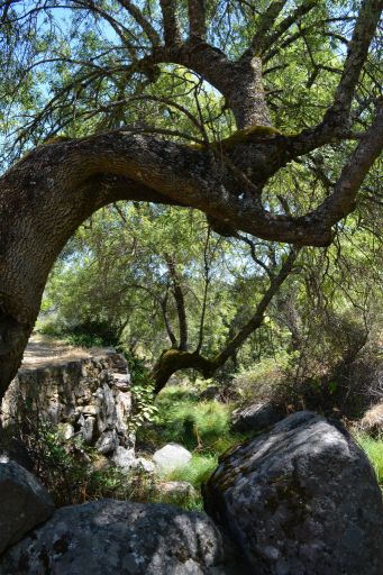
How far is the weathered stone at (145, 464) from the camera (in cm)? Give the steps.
Endpoints: (135, 460), (155, 468)
True size ≈ 37.6 cm
Size in pixels = √((155 - 135)² + (468 - 460)²) = 22 px
Focal length ≈ 520 px
Depth = focal length · true size / size in pixels = 520 · 37.6 / 22 = 888.7 cm
